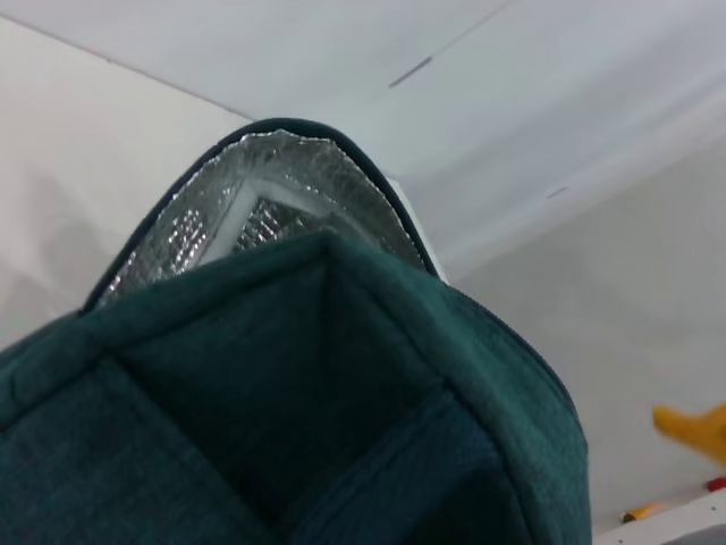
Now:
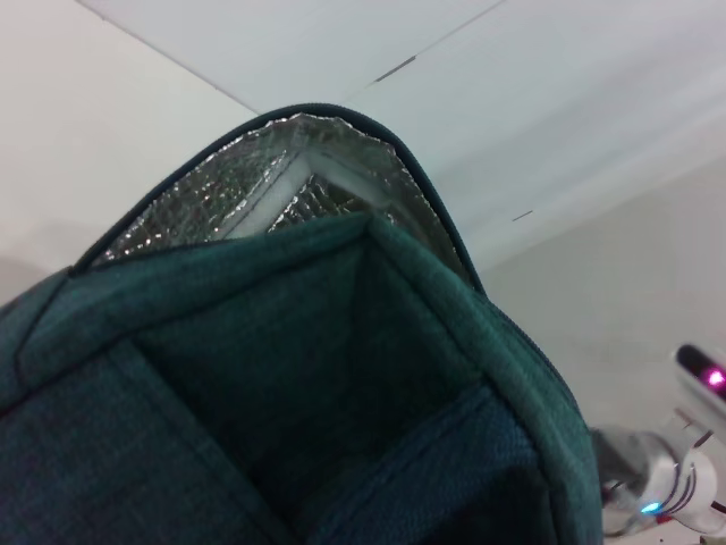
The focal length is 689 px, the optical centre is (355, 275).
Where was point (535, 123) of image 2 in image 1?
[562, 106]
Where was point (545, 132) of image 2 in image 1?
[572, 114]
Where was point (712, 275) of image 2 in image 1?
out of view
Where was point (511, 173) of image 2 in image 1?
[539, 155]
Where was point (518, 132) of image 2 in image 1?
[544, 116]
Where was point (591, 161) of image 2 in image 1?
[624, 137]
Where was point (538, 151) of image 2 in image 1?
[566, 132]
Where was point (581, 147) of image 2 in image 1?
[612, 124]
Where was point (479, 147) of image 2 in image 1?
[503, 134]
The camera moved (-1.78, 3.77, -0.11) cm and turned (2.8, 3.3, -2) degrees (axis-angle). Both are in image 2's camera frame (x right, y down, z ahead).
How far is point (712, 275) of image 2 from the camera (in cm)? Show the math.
Match in image 1: out of view, so can't triangulate
Depth by eye ≈ 156.6 cm
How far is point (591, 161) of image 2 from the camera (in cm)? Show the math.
Match in image 1: (624, 137)
Lens distortion: small
With the camera's turn undone = (624, 137) rotated by (-2.8, -3.3, 2) degrees = (581, 183)
Parallax in y = 183 - 161 = 22 px
Pixels from centre = 183 - 275 = -92 px
Depth = (focal length · move down - pixels from centre · move ahead) / parallax = (689 · 3.77 - (-92) · (-0.11)) / 22 = (2597.53 - 10.12) / 22 = 2587.41 / 22 = 117.6 cm
